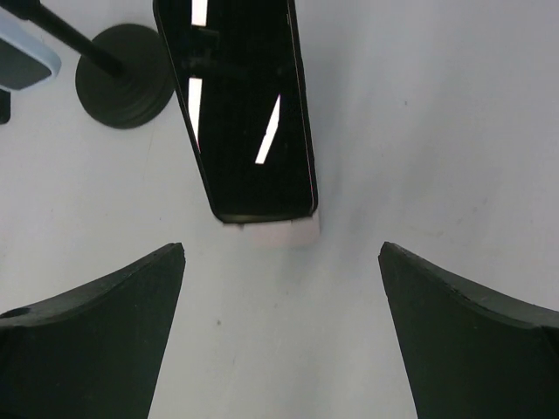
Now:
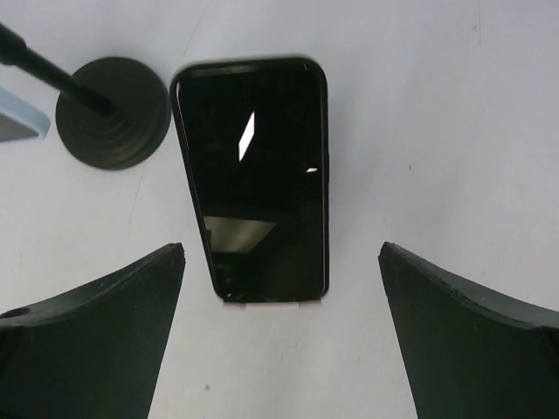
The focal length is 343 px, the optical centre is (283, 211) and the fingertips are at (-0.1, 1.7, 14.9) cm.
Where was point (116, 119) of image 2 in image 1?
[127, 79]
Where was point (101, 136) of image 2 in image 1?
[115, 96]
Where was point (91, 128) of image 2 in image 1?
[106, 89]
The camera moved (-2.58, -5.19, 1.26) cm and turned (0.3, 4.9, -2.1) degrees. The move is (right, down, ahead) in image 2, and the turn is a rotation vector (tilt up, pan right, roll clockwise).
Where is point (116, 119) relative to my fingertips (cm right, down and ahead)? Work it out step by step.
Same point in image 1: (127, 79)
Lens distortion: small
Corrected for the turn = (127, 79) rotated by (-0.3, -4.9, 2.1) degrees = (96, 69)
Shift in y = 69 - 119 = -50 px
Pixels from centre = 69 - 211 = -142 px
Depth = (focal length * move down - pixels from centre * move ahead) / shift = (343 * (-5.19) - (-142) * 1.26) / (-50) = (-1780.17 - (-178.92)) / (-50) = -1601.25 / (-50) = 32.0 cm
Right of the camera ~ -15.7 cm
Down from the camera ~ -8.8 cm
Offset = (right, down, depth) - fingertips = (-15.7, -8.8, 32.0) - (-0.1, 1.7, 14.9) = (-15.6, -10.5, 17.1) cm
Between the fingers? no
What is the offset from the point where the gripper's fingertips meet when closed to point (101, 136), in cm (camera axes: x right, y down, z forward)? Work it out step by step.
Same point in image 1: (115, 96)
Lens distortion: small
Corrected for the turn = (115, 96) rotated by (-0.3, -4.9, 2.1) degrees = (82, 86)
Shift in y = 86 - 136 = -50 px
Pixels from centre = 86 - 211 = -125 px
Depth = (focal length * move down - pixels from centre * move ahead) / shift = (343 * (-5.19) - (-125) * 1.26) / (-50) = (-1780.17 - (-157.5)) / (-50) = -1622.67 / (-50) = 32.5 cm
Right of the camera ~ -17.5 cm
Down from the camera ~ -7.2 cm
Offset = (right, down, depth) - fingertips = (-17.5, -7.2, 32.5) - (-0.1, 1.7, 14.9) = (-17.4, -8.9, 17.6) cm
Between the fingers? no
